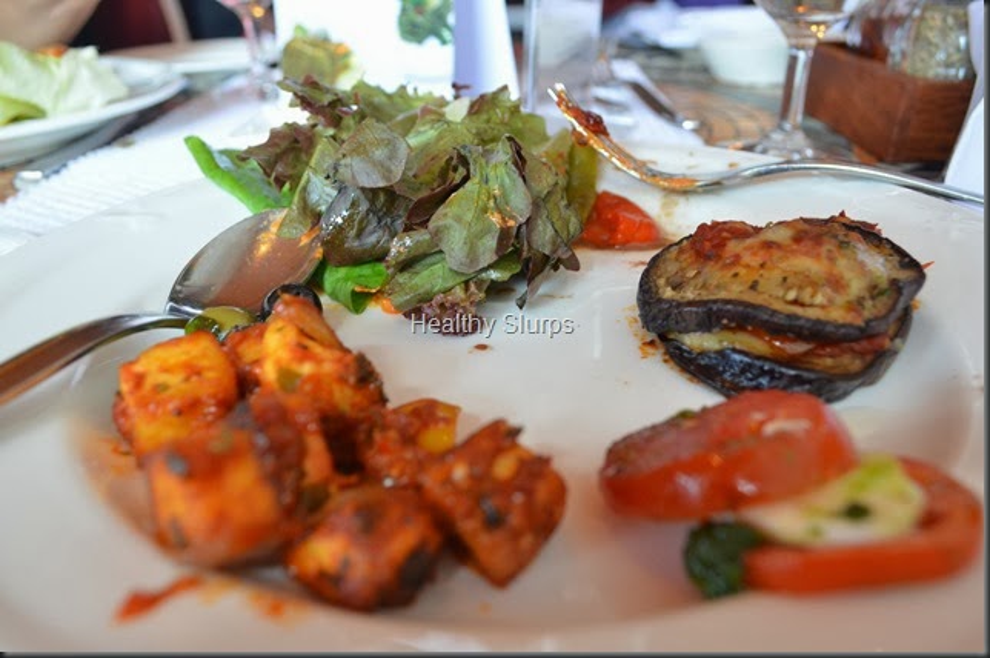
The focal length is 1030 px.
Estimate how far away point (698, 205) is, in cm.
40.5
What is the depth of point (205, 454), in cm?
22.5
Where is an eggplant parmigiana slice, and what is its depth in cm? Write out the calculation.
Pixel: (781, 303)
Opposite edges: (640, 303), (910, 303)
Size in pixels = 910 - 640 = 270 px
Actual size ≈ 7.9 cm
Depth = focal length × actual size / size in pixels = 1030 × 7.9 / 270 = 30.1 cm
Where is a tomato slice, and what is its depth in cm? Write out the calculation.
Pixel: (727, 455)
Opposite edges: (601, 483), (844, 431)
Size in pixels = √((844 - 601)² + (483 - 431)²) = 249 px
Actual size ≈ 5.7 cm
Depth = focal length × actual size / size in pixels = 1030 × 5.7 / 249 = 23.6 cm
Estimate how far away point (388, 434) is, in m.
0.260
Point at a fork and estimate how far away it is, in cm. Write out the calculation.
Pixel: (732, 176)
Opposite edges: (563, 114), (981, 200)
Size in pixels = √((981 - 563)² + (200 - 114)²) = 427 px
Actual size ≈ 17.0 cm
Depth = focal length × actual size / size in pixels = 1030 × 17.0 / 427 = 41.0 cm
